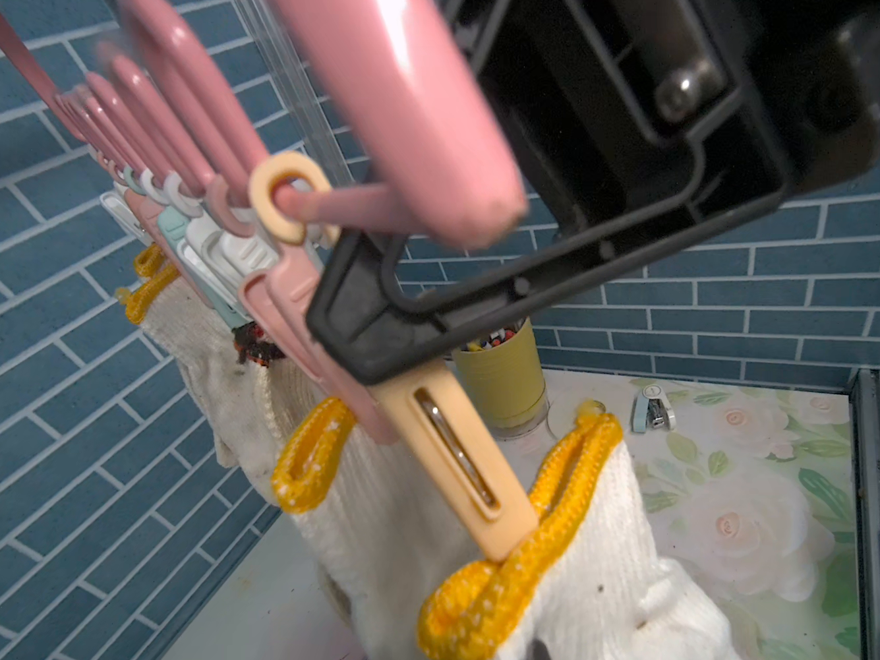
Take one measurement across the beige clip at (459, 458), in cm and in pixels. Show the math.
Real size ≈ 1.3 cm
Edges: (432, 477), (491, 437)
Apparent size = √((491 - 432)² + (477 - 437)²) = 71 px
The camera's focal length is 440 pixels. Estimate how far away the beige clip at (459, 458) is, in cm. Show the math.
Distance from the camera = focal length · real size / apparent size = 440 · 1.3 / 71 = 8.1 cm
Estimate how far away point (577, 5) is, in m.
0.066
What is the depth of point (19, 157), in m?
0.430
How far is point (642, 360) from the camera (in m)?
0.688
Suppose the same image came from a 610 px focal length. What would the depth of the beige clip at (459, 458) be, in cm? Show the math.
Distance from the camera = focal length · real size / apparent size = 610 · 1.3 / 71 = 11.2 cm
